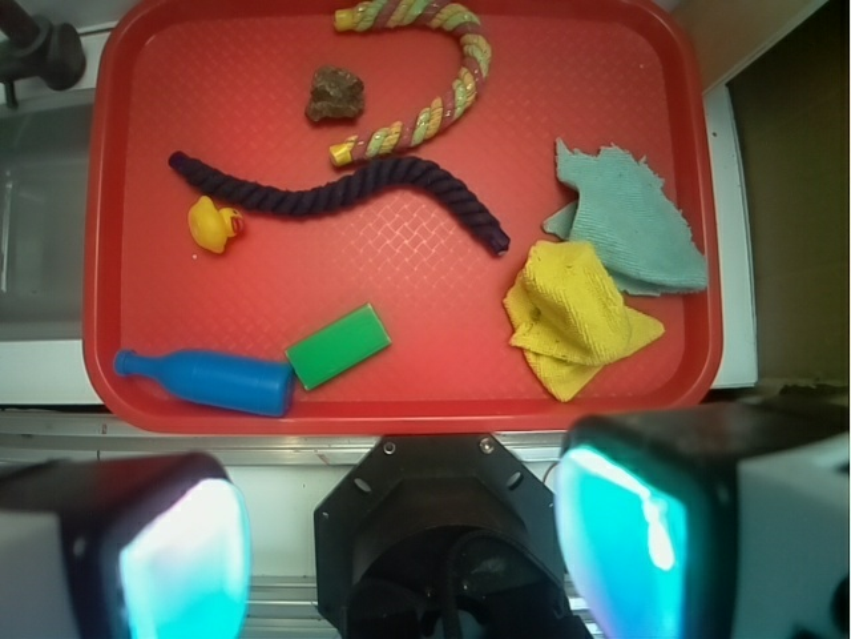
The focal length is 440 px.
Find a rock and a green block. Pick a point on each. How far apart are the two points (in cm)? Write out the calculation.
Rock: pixel (333, 95), depth ≈ 27.4 cm
Green block: pixel (338, 345), depth ≈ 26.8 cm
Offset across the image ≈ 15.8 cm
Depth offset = 27.4 - 26.8 = 0.6 cm
Total distance = √(offset across the image² + depth offset²) = √(15.8² + 0.6²) = 15.8 cm
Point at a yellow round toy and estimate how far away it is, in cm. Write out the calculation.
Position in the image: (210, 222)
Edges: (191, 207), (231, 239)
Apparent size = √((231 - 191)² + (239 - 207)²) = 51 px
Real size ≈ 3.0 cm
Depth = focal length × real size / apparent size = 440 × 3.0 / 51 = 25.9 cm
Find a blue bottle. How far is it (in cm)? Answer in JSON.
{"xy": [213, 381], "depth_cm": 25.2}
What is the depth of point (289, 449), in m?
0.278
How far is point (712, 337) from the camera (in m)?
0.280
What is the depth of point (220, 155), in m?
0.284
